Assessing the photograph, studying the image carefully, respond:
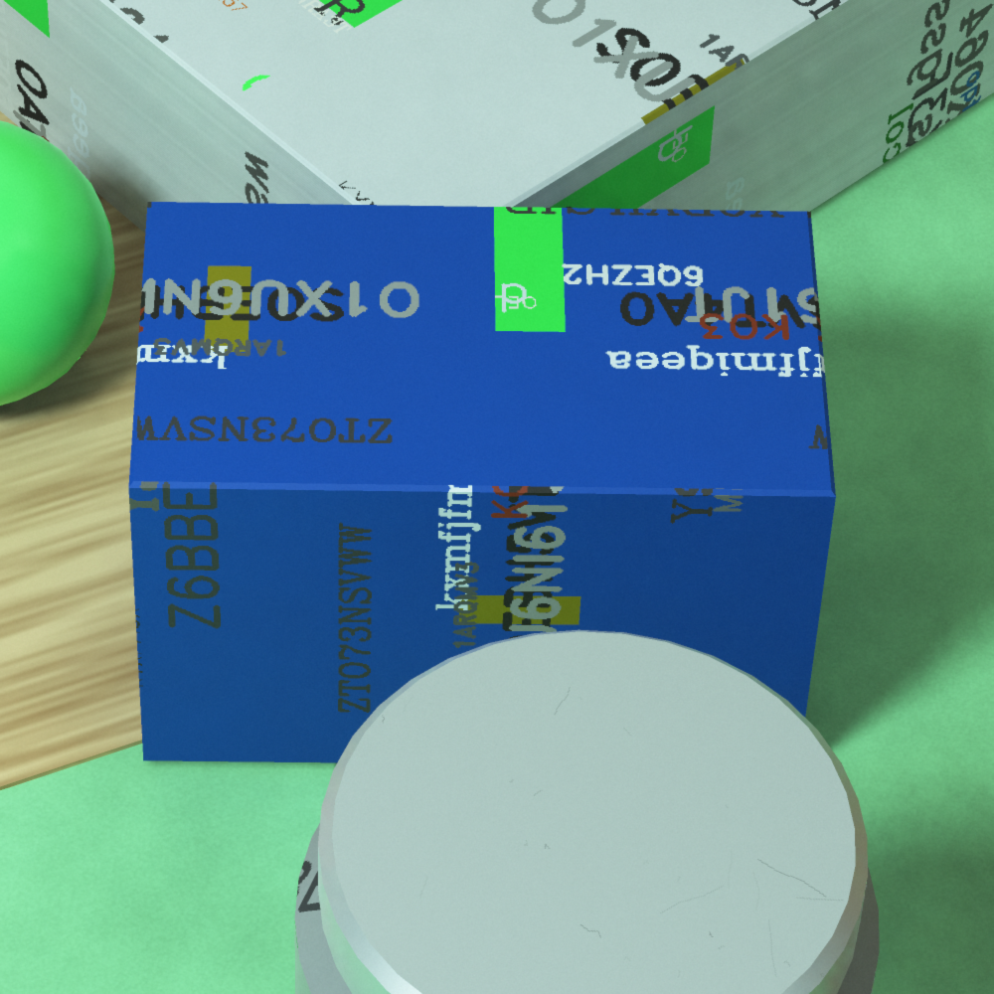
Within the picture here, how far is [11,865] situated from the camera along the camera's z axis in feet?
2.423

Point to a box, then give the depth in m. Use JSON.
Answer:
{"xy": [463, 452], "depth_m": 0.704}

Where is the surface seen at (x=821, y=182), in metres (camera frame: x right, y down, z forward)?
(0.067, -0.065, 0.851)

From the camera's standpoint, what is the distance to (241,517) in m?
0.703

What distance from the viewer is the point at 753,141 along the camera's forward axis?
2.697ft

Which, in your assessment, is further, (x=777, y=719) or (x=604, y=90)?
(x=604, y=90)

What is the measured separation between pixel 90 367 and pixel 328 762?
0.110 meters

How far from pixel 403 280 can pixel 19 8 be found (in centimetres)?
14.7

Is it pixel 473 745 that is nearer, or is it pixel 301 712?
pixel 473 745

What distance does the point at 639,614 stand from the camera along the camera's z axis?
723mm

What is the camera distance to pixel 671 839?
59.3 centimetres

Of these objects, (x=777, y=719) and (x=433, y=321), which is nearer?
(x=777, y=719)

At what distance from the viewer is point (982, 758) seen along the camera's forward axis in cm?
76.2

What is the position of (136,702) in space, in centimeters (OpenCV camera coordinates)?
(-6.7, 3.8, 76.3)

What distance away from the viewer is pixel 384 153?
78.0 cm

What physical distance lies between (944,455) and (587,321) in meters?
0.116

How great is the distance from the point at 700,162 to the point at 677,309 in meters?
0.090

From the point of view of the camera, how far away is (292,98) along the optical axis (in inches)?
31.10
